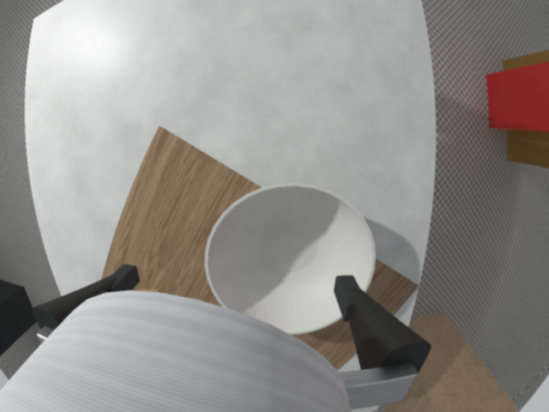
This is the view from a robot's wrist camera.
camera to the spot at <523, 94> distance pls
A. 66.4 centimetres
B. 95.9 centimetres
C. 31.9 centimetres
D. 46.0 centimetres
A
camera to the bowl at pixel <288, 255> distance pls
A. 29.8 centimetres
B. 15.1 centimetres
A
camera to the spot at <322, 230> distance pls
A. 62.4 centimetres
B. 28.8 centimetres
B
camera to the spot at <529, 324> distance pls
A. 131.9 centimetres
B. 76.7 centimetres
A
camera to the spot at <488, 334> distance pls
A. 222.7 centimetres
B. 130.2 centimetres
B
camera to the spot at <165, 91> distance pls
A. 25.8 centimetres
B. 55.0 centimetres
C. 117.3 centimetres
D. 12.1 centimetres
A
